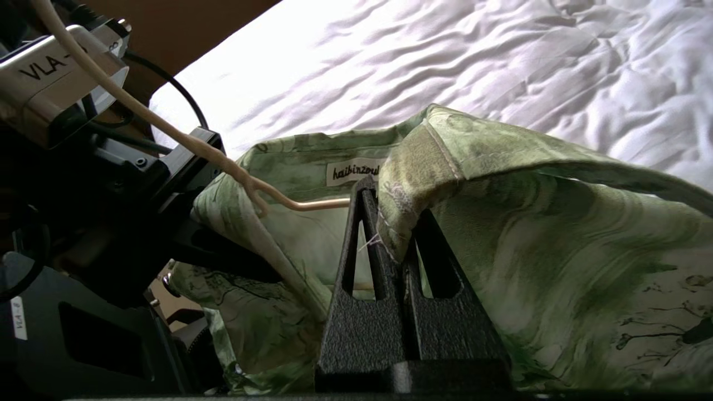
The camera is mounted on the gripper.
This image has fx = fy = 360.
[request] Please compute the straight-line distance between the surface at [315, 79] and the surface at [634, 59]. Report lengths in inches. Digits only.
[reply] 18.3
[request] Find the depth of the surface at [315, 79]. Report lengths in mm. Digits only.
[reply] 615
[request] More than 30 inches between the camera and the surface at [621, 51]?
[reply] No.
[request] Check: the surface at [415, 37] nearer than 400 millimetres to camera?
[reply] No.
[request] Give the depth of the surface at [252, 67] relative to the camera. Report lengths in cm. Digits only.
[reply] 66.9
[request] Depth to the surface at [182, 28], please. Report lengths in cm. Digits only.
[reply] 134.4
